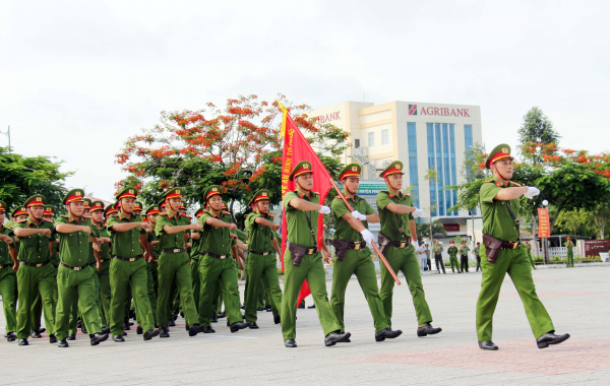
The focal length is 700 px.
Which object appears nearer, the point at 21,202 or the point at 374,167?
the point at 21,202

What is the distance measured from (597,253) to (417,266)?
4386cm

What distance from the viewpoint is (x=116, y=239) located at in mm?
9930

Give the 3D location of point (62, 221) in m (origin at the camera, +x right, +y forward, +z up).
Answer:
(-3.36, 9.67, -0.40)

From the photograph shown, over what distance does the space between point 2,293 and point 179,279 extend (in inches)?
111

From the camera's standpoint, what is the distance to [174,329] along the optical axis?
1166 centimetres

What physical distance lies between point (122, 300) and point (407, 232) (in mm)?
4153

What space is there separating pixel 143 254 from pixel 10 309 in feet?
7.09

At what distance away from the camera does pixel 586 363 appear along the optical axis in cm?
611

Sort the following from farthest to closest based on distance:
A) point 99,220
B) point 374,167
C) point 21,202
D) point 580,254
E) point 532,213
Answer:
point 374,167, point 580,254, point 532,213, point 21,202, point 99,220

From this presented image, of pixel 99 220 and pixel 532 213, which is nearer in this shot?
pixel 99 220

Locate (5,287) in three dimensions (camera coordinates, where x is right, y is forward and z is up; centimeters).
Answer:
(-461, 1073, -146)

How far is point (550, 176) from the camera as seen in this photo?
36.9 metres

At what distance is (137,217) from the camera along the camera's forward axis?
10.2 m

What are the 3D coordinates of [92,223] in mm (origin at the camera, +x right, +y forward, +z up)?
(-3236, 10594, -471)

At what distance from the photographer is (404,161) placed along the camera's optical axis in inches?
2908

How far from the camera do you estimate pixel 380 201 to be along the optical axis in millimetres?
9062

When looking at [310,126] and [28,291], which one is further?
[310,126]

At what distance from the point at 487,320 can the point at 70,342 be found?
6179 mm

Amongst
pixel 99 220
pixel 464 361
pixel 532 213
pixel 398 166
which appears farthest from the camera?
pixel 532 213

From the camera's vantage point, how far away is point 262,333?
409 inches

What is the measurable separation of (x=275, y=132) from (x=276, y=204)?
11.2 feet

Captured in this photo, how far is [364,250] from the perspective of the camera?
28.8 ft
